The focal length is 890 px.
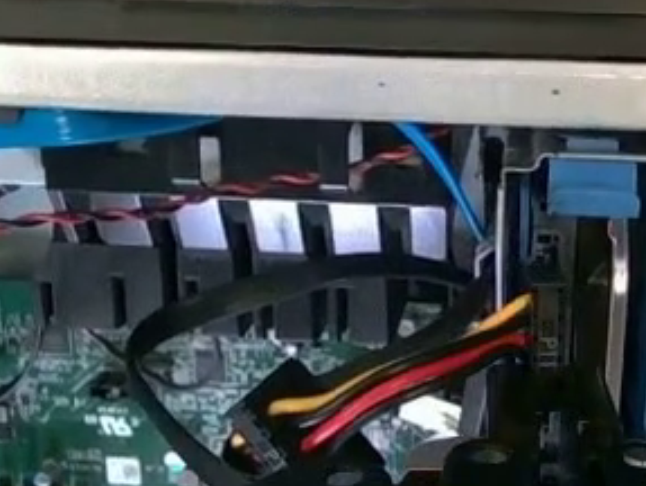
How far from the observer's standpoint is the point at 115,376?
357 millimetres

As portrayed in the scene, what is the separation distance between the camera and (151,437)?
14.28 inches

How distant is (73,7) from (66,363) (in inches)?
9.10

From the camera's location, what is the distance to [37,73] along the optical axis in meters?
0.158

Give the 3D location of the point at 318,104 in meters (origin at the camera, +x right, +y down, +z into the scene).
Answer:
(-0.001, -0.023, 0.148)

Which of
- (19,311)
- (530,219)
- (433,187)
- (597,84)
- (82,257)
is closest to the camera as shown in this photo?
(597,84)

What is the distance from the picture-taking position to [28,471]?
380mm

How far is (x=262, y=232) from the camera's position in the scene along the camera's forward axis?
0.785ft

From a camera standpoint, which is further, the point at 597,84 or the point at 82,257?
the point at 82,257

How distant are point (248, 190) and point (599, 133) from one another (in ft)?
0.303

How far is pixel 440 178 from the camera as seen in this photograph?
8.48 inches

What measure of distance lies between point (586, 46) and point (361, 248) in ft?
0.362

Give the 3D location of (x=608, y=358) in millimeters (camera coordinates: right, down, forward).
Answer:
(56, 23, 172)

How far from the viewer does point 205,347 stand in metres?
0.345

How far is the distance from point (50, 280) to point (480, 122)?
156 millimetres

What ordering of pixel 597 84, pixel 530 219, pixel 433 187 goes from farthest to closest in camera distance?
pixel 433 187
pixel 530 219
pixel 597 84

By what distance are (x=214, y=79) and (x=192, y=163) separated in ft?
0.235

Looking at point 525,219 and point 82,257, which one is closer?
point 525,219

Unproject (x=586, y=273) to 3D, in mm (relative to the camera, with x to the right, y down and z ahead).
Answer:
(51, 6, 167)

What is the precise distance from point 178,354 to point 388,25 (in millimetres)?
230

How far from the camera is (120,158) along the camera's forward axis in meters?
0.235

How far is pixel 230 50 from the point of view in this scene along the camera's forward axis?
5.86 inches
